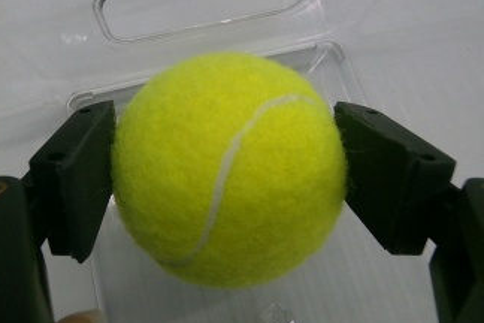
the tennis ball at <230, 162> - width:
6.7 centimeters.
